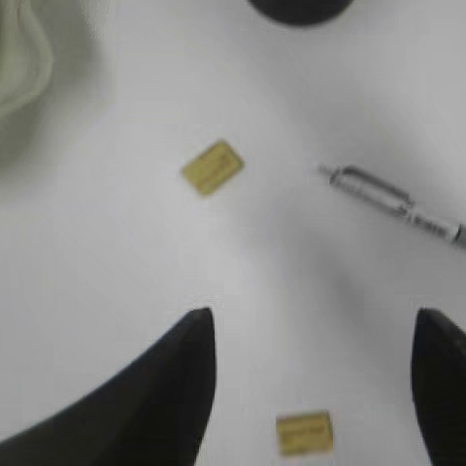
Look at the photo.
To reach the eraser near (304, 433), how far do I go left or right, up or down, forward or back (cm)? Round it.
0 centimetres to the left, 17 centimetres down, 13 centimetres forward
